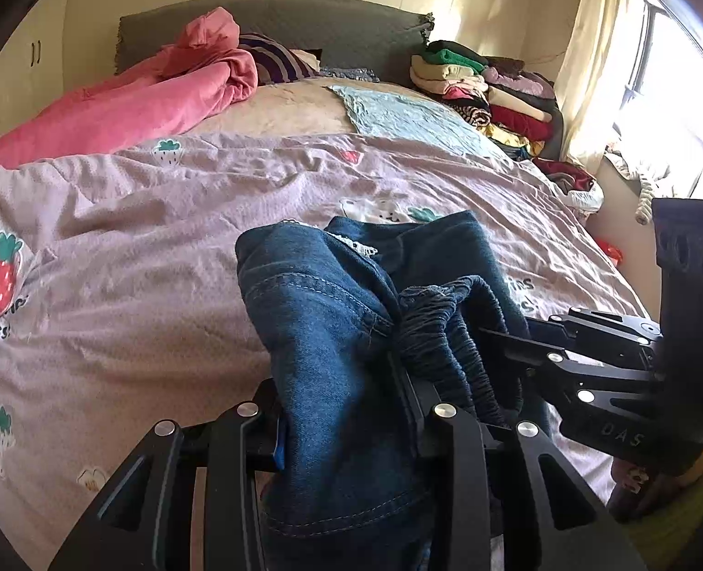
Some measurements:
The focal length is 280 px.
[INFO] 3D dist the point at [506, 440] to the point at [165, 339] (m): 0.211
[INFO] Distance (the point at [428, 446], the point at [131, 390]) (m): 0.194
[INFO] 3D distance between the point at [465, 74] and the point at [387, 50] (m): 0.555
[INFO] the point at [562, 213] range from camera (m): 0.485
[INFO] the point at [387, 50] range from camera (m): 1.342
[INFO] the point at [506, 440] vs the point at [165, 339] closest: point at [506, 440]
